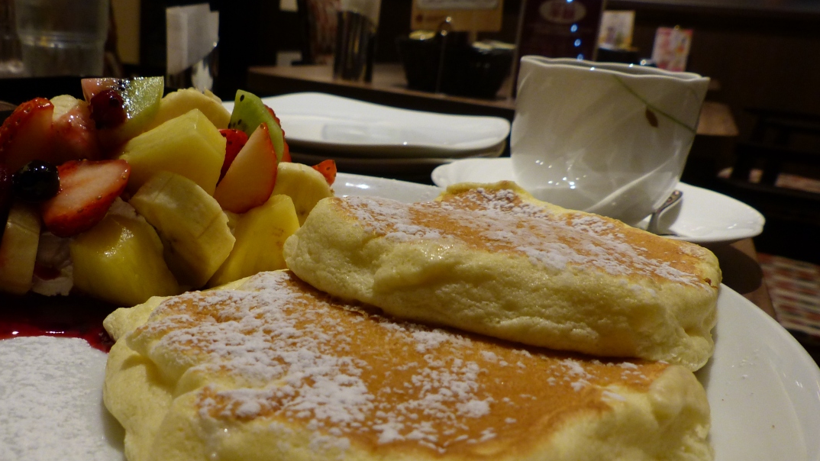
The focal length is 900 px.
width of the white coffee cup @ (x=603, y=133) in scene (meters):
0.079
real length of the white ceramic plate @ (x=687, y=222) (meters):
0.145
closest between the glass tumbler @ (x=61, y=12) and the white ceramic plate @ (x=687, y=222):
white ceramic plate
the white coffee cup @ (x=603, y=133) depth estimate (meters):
0.383
